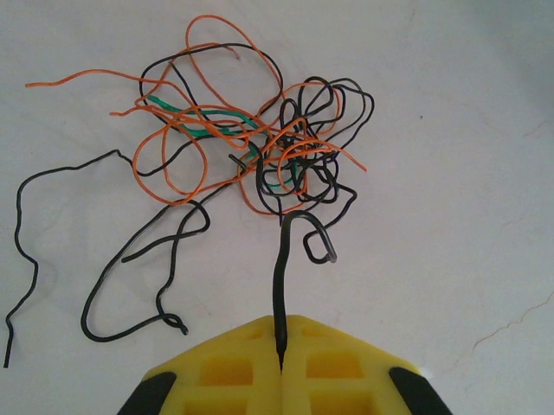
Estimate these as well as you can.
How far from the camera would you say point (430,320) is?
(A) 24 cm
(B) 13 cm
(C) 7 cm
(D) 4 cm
(A) 24 cm
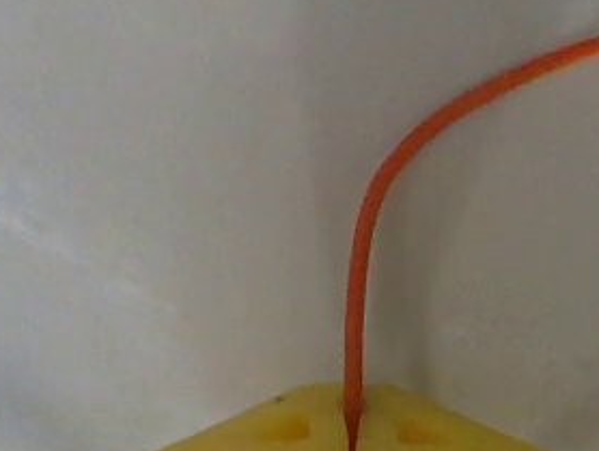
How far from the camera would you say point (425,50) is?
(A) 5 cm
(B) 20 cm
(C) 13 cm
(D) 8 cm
(D) 8 cm
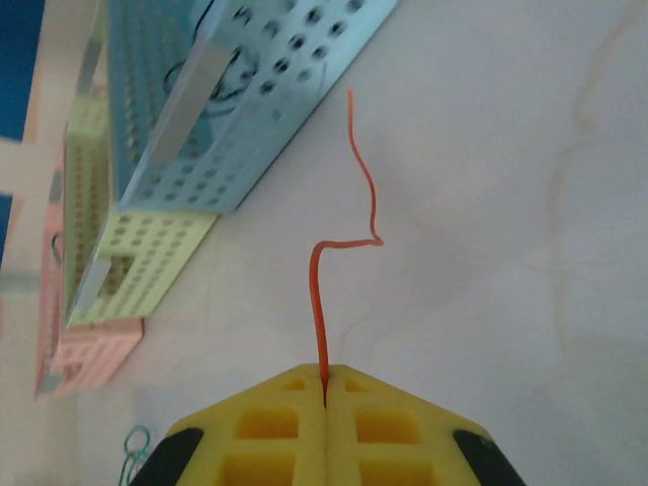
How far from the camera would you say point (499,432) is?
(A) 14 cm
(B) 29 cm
(A) 14 cm
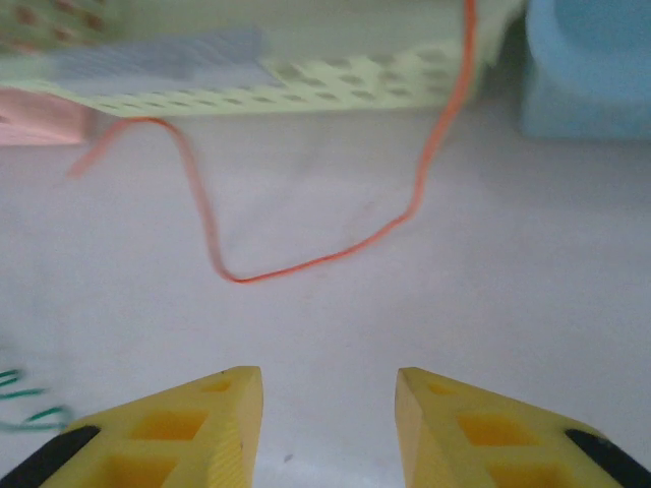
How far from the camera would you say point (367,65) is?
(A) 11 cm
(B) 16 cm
(A) 11 cm
